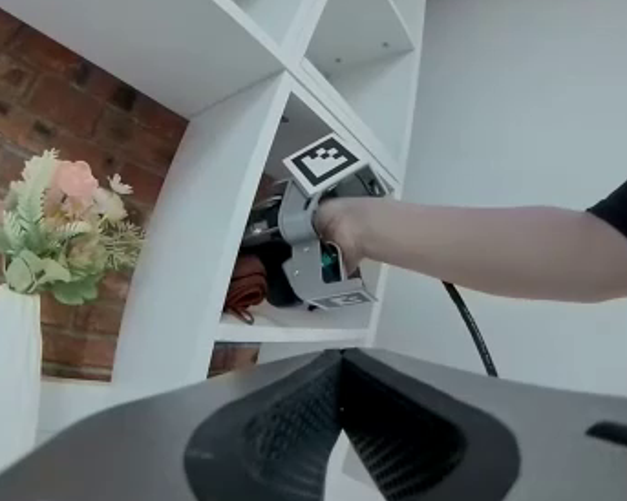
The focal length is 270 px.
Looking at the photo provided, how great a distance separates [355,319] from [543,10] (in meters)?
1.219

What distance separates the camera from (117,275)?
41.8 cm

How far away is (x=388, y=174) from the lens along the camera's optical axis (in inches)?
16.60

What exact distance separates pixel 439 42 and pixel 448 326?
102.6 centimetres

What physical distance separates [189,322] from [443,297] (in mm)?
604

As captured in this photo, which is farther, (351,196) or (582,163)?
(582,163)

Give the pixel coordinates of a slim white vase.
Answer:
(10, 373)

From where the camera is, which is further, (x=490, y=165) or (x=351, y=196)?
(x=490, y=165)

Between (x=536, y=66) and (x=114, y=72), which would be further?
(x=536, y=66)

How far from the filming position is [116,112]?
0.370 metres

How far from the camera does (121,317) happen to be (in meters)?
0.427

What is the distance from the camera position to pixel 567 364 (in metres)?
0.441

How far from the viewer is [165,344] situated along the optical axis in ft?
0.832

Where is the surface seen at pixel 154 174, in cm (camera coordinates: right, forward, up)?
(-27.9, 43.8, 12.6)

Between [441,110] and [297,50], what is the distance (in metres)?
0.722

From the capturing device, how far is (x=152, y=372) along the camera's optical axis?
0.261 metres

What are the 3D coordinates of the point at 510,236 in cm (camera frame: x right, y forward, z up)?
(15.9, 19.2, 0.8)

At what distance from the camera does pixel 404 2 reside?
21.34 inches
